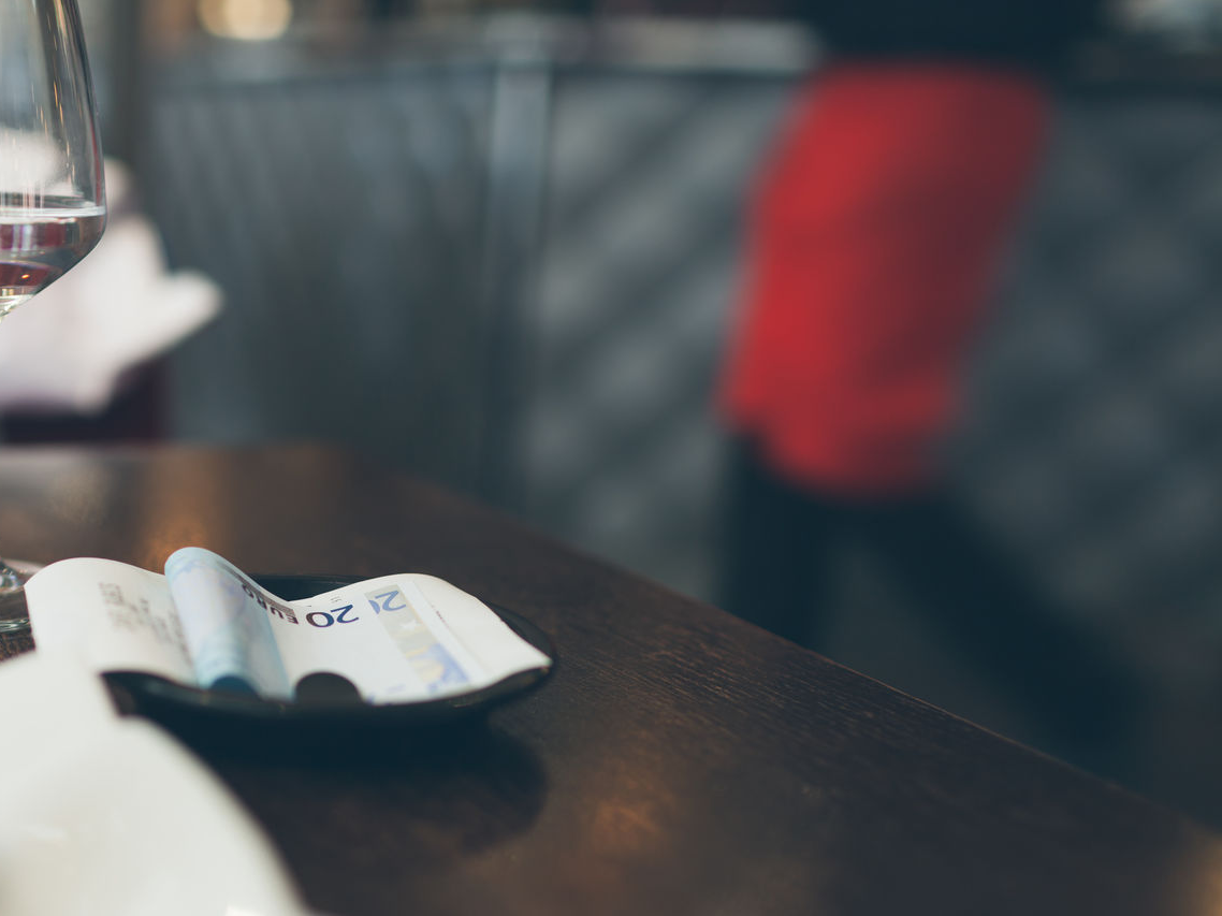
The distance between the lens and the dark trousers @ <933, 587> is 1.74 meters.
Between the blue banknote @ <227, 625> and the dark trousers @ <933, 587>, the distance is 1.20 meters.
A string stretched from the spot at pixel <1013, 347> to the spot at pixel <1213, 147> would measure 0.25 meters.
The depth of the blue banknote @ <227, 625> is 0.64 meters.
